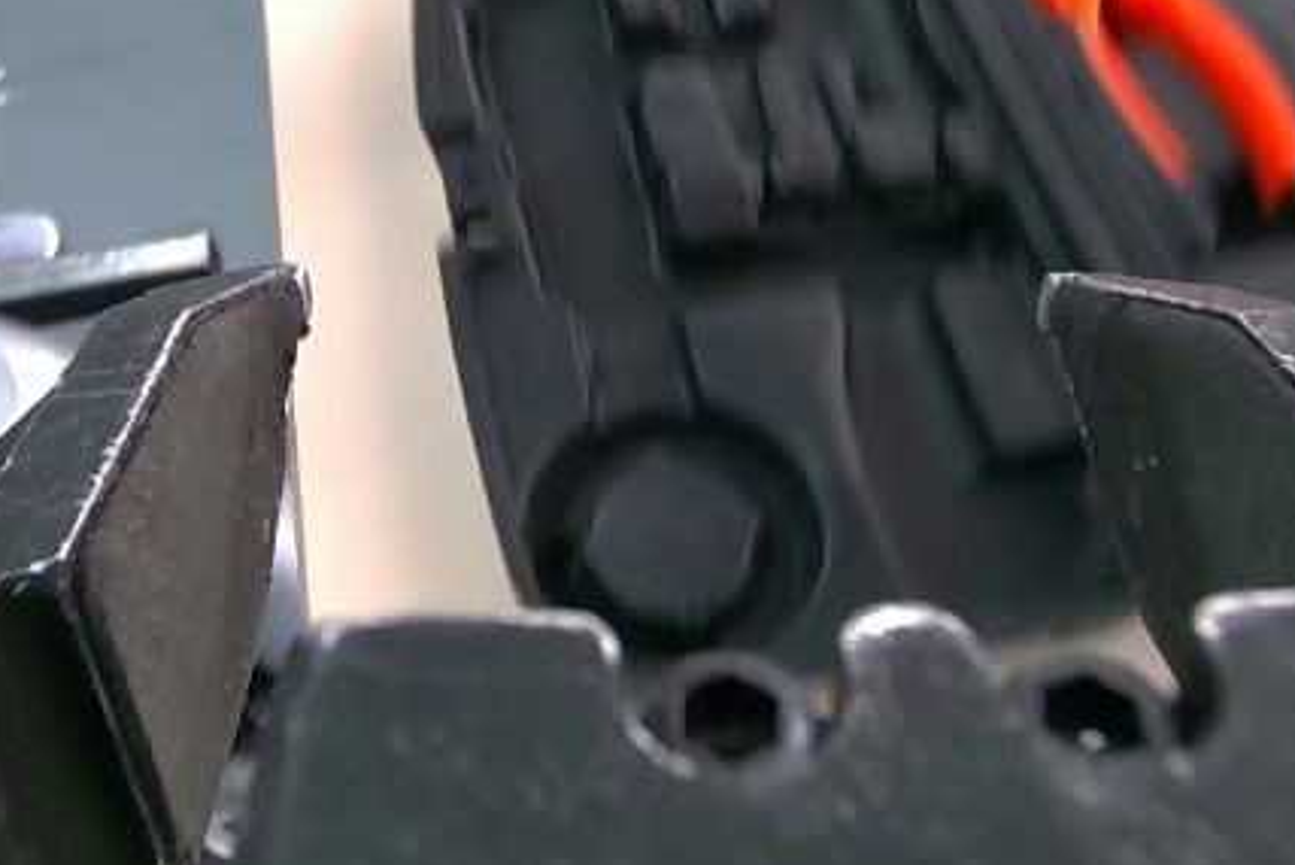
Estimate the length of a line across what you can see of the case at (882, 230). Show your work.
True span: about 19.3 cm
Endpoints: (448, 287), (1236, 185)
Span in the image = sqrt((1236 - 448)^2 + (287 - 185)^2) = 795 px
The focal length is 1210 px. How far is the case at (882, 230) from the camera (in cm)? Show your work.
Depth = focal length * true span / span in the image = 1210 * 19.3 / 795 = 29.4 cm
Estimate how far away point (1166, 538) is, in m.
0.085
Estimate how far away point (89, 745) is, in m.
0.062
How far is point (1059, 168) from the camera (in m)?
0.282
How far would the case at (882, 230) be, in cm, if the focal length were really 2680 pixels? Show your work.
Depth = focal length * true span / span in the image = 2680 * 19.3 / 795 = 65.1 cm
